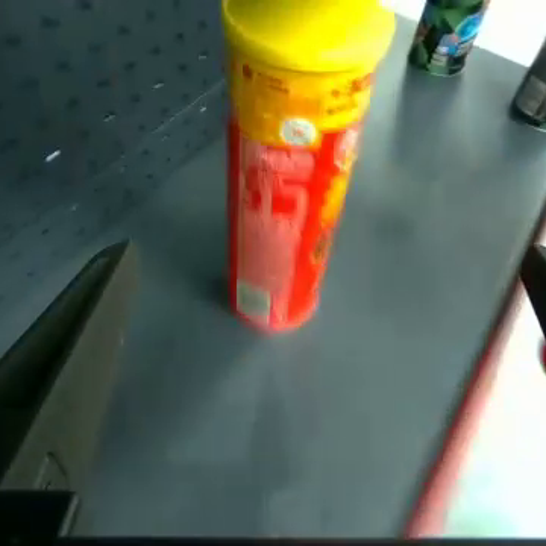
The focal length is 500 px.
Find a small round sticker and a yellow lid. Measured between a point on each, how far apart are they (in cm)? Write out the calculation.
Small round sticker: pixel (299, 134), depth ≈ 21.9 cm
Yellow lid: pixel (302, 35), depth ≈ 18.8 cm
Gap in the image plane ≈ 2.8 cm
Depth gap = 21.9 − 18.8 = 3.1 cm
Total distance = √(gap in the image plane² + depth gap²) = √(2.8² + 3.1²) = 4.2 cm
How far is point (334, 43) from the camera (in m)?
0.189
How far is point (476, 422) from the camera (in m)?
0.326
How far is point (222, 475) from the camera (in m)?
0.292
